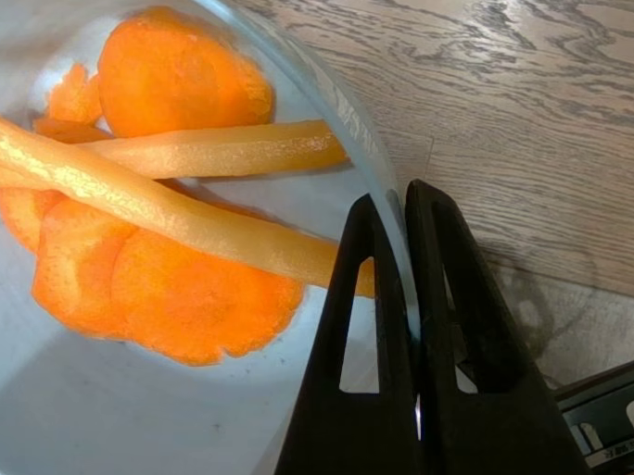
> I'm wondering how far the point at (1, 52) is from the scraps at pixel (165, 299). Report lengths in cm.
6.6 cm
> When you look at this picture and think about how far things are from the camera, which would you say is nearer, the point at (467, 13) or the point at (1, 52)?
The point at (1, 52)
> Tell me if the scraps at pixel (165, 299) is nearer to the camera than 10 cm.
No
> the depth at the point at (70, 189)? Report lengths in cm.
12.5 cm
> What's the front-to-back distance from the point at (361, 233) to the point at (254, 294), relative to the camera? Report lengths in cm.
2.7 cm
